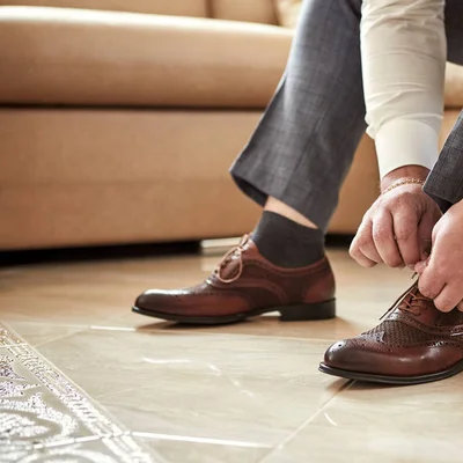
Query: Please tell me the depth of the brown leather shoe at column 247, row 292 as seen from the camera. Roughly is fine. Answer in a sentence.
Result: From the viewpoint of this photo, the brown leather shoe at column 247, row 292 is 6 feet away.
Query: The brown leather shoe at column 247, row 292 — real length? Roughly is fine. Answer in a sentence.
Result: The actual length of the brown leather shoe at column 247, row 292 is close to 1 foot.
